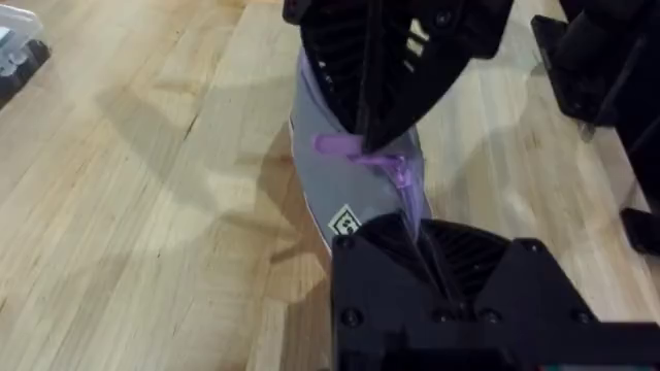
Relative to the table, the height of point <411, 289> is 15.6 centimeters.
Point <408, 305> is 15.9 centimeters above the table.
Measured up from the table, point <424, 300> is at 15.9 centimeters.
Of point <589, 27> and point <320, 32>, point <589, 27> is lower.
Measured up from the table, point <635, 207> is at 0.0 centimeters.
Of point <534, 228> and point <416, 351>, point <416, 351> is higher.
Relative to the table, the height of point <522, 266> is 16.0 centimeters.
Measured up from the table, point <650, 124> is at 2.7 centimeters.
